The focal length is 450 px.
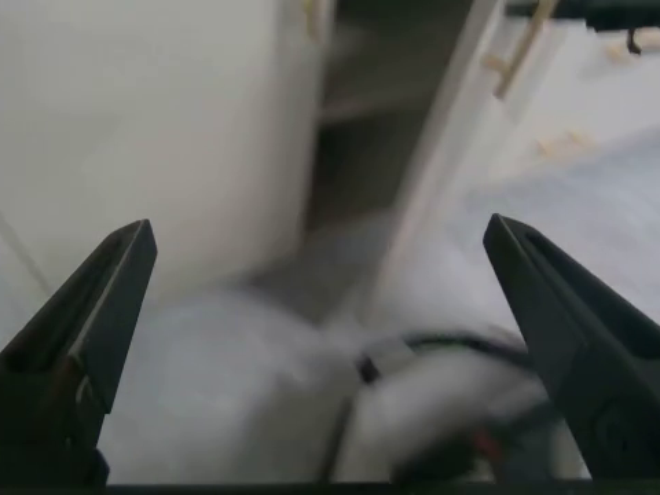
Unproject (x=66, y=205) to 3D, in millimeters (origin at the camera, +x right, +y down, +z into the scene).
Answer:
(-307, -49, 495)

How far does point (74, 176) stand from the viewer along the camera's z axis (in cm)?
47.1

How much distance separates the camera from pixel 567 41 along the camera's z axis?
68.4 centimetres

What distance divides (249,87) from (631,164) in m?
1.16

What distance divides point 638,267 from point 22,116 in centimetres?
120.6

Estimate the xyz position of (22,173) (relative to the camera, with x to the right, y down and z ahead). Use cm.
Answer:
(-32.0, -7.7, 43.8)

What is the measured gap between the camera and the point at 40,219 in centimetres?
48.9

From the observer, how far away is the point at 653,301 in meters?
1.03

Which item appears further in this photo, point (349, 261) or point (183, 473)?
point (349, 261)

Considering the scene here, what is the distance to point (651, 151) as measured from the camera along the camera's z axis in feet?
4.24

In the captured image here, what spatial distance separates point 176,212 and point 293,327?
0.34m

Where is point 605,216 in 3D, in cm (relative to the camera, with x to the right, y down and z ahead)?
(65.6, -7.4, 113.3)

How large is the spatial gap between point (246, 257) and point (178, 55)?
1.325 ft

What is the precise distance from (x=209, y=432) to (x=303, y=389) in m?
0.17

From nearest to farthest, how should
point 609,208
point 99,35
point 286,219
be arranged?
point 99,35 → point 286,219 → point 609,208

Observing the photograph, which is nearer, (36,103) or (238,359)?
(36,103)

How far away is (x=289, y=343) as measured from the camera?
0.82 metres

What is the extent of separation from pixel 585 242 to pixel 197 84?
0.96m

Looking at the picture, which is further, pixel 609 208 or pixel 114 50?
pixel 609 208

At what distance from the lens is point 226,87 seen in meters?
0.48

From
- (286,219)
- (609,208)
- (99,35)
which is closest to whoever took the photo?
(99,35)

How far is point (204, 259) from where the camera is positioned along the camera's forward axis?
71.4 cm

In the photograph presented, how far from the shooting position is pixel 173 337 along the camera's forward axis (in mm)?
779
